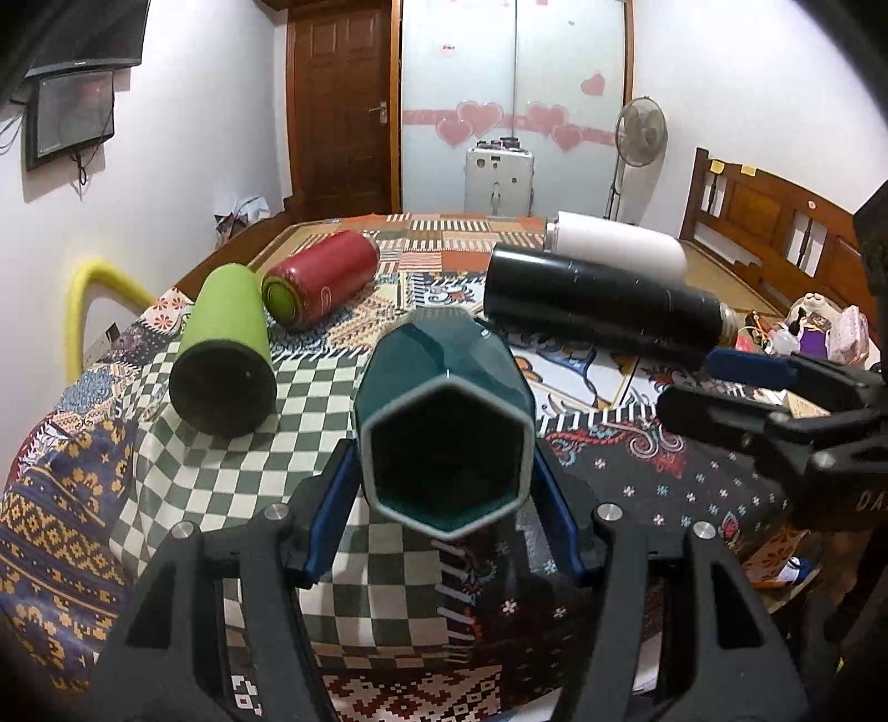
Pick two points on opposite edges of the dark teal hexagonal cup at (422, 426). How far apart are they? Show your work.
True size ≈ 4.7 cm
Endpoints: (356, 435), (534, 412)
Apparent size = sqrt((534 - 356)^2 + (435 - 412)^2) = 179 px
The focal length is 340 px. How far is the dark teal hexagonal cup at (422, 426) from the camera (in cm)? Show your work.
Depth = focal length * true size / apparent size = 340 * 4.7 / 179 = 8.9 cm
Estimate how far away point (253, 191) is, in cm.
186.0
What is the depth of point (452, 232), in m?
1.080
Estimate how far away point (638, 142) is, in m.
1.294
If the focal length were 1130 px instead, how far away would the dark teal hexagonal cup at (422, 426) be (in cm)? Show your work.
Depth = focal length * true size / apparent size = 1130 * 4.7 / 179 = 29.7 cm
